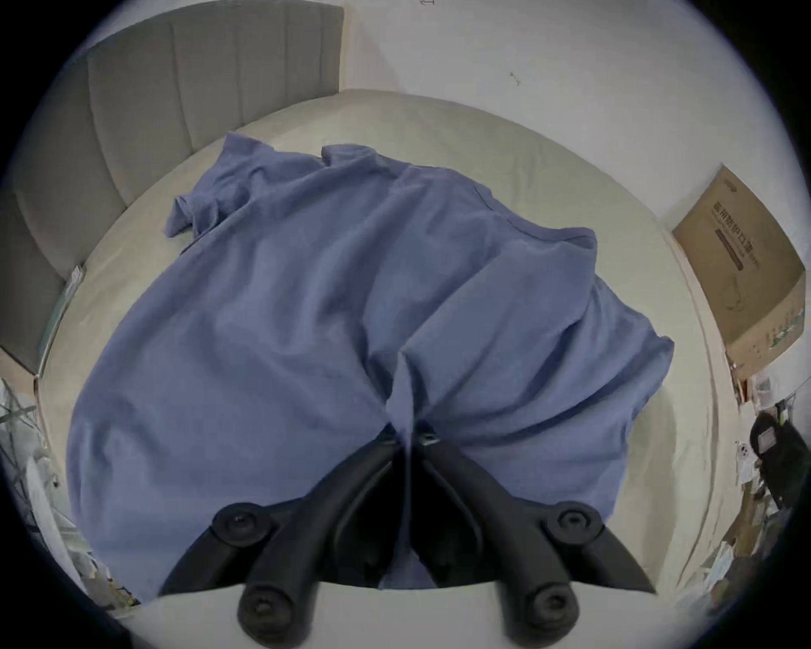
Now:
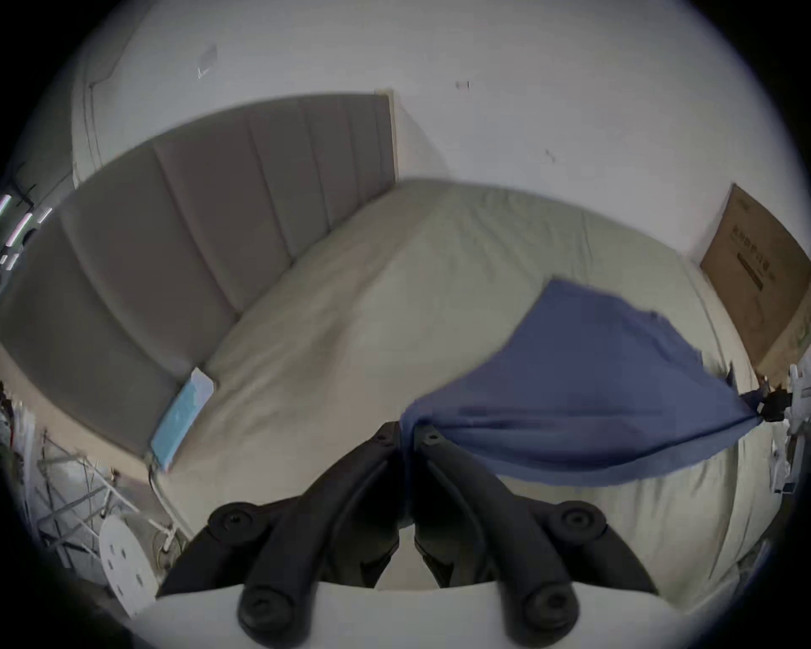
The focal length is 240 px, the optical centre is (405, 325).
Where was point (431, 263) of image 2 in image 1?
[328, 134]
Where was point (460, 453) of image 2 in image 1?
on the gripper
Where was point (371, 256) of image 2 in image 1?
[268, 134]
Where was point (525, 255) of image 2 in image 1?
[453, 138]
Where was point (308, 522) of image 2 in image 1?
on the gripper
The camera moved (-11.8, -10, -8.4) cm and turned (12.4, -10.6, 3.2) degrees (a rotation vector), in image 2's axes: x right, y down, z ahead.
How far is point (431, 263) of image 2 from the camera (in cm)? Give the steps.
Same point in image 1: (328, 134)
Lens distortion: too large to triangulate
Depth by eye ≈ 42.7 cm
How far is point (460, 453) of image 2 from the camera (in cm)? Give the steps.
Same point in image 1: it moves with the camera, so can't triangulate
Depth by eye ≈ 7.9 cm
